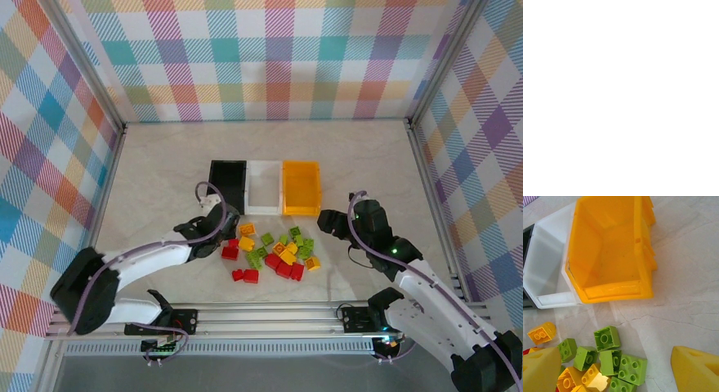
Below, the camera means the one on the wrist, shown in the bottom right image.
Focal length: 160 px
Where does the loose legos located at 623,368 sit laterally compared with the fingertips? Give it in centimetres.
right: 1.2cm
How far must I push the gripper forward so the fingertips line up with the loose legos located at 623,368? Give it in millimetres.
80mm
